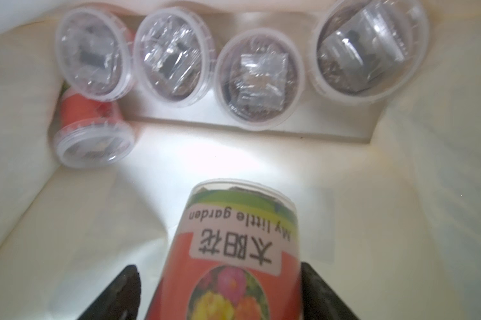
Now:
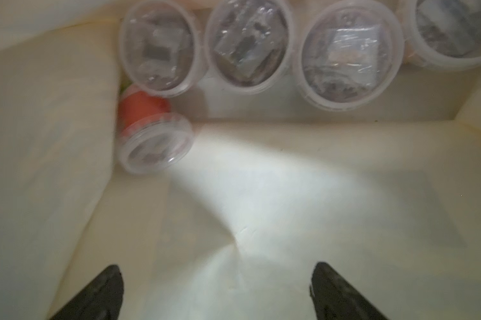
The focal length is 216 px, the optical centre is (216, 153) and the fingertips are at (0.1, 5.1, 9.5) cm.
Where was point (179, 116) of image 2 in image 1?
[115, 121]
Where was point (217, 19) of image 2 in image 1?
[144, 34]
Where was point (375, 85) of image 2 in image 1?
[283, 109]
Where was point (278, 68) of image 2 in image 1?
[197, 86]
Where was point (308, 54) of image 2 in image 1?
[226, 75]
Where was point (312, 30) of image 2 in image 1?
[230, 52]
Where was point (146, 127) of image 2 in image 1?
[80, 129]
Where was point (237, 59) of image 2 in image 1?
[164, 73]
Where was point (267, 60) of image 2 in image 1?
[189, 78]
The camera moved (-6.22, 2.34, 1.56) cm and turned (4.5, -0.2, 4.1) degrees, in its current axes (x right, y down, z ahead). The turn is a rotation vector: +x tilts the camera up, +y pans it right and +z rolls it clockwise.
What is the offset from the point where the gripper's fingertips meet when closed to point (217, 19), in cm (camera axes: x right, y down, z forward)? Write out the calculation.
In image 1: (144, 34)
Lens distortion: small
Corrected for the turn = (144, 34) rotated by (-4.5, 0.2, -4.1) degrees = (140, 60)
Parallax in x = 140 - 217 = -77 px
Pixels from centre = 140 - 216 = -76 px
Depth = (focal length * move right - pixels from centre * move ahead) / parallax = (216 * (-6.22) - (-76) * 1.56) / (-77) = (-1343.52 - (-118.56)) / (-77) = -1224.96 / (-77) = 15.9 cm
Right of the camera ~ 0.1 cm
Down from the camera ~ -9.3 cm
Offset = (right, down, depth) - fingertips = (0.1, -9.3, 15.9) - (0.1, 5.1, 9.5) = (0.0, -14.4, 6.4) cm
If I closed now, would that point be between the fingertips? no
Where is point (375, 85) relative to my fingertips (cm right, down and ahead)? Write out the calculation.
In image 1: (283, 109)
Lens distortion: small
Corrected for the turn = (283, 109) rotated by (-4.5, 0.2, -4.1) degrees = (280, 122)
Parallax in x = 280 - 375 = -95 px
Pixels from centre = 280 - 216 = 64 px
Depth = (focal length * move right - pixels from centre * move ahead) / parallax = (216 * (-6.22) - 64 * 1.56) / (-95) = (-1343.52 - 99.84) / (-95) = -1443.36 / (-95) = 15.2 cm
Right of the camera ~ 11.3 cm
Down from the camera ~ -4.5 cm
Offset = (right, down, depth) - fingertips = (11.3, -4.5, 15.2) - (0.1, 5.1, 9.5) = (11.2, -9.6, 5.7) cm
If I closed now, would that point be between the fingertips? no
